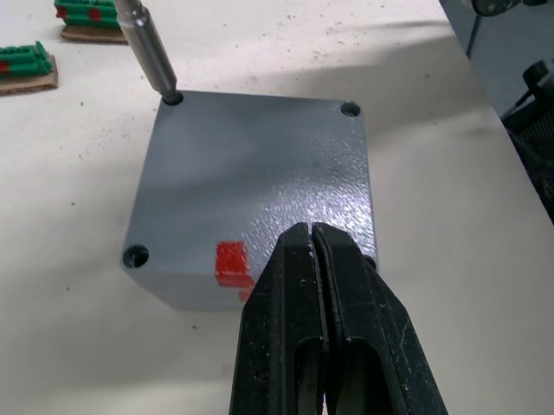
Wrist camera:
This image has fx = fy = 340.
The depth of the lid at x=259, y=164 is 12cm.
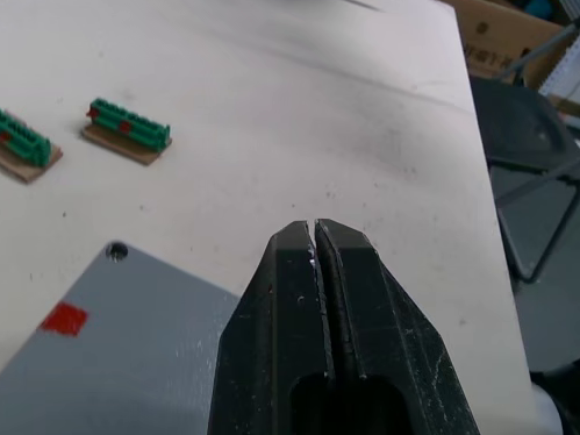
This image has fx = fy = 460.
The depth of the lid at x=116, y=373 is 13cm.
